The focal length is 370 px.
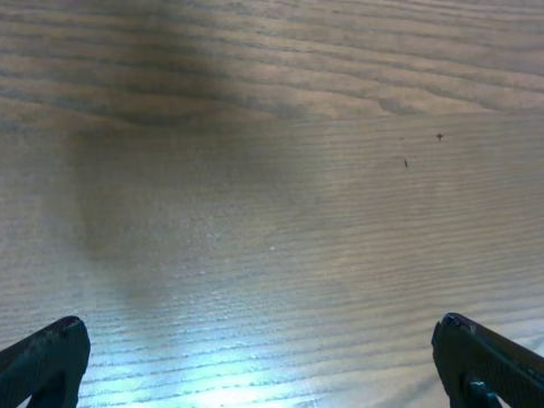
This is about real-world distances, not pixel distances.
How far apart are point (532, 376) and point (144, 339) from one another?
0.189m

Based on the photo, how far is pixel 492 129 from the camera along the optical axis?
294 millimetres

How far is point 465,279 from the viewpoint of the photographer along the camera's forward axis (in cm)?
27.3

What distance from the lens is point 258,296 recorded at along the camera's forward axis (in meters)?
0.227

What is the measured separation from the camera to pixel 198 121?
0.745 ft

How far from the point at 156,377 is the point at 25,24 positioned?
0.214 meters

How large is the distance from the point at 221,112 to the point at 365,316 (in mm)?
164

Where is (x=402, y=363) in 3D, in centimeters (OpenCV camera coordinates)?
(8.9, 10.9, 25.2)

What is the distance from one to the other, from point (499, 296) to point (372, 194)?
130 millimetres

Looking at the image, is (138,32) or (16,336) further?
(138,32)

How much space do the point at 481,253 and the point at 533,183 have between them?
0.261 ft

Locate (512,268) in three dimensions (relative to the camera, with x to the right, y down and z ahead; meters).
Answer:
(0.186, 0.050, 0.287)

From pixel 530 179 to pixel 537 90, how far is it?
78 millimetres

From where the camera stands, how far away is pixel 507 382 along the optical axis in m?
0.069

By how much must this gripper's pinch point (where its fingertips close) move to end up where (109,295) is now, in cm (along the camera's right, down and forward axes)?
(-8.8, 1.7, 10.8)

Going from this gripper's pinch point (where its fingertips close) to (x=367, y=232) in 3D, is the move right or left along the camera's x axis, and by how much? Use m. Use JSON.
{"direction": "right", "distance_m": 0.069}

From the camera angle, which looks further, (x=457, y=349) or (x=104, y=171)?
(x=104, y=171)

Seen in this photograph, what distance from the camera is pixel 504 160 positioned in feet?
0.967

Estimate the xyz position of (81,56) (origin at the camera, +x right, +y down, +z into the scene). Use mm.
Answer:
(-112, -86, 210)

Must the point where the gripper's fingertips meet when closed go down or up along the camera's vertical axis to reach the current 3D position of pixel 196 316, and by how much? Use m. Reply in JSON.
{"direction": "down", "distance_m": 0.033}

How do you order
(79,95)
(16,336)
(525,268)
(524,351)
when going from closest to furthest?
(524,351), (16,336), (79,95), (525,268)

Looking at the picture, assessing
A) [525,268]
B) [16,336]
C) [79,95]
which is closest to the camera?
[16,336]

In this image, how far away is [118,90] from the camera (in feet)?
0.705

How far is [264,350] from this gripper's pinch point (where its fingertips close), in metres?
0.142

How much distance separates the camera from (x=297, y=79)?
0.249 metres

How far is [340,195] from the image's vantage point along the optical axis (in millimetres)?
250

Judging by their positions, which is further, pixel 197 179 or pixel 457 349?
pixel 197 179
